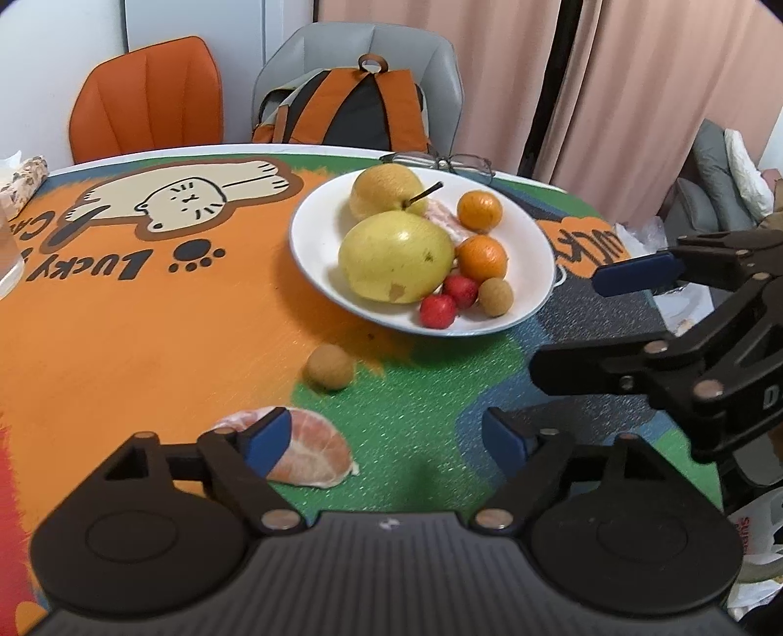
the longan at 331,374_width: 0.028 m.
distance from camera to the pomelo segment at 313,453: 0.175 m.
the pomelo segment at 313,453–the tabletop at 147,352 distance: 0.149 m.
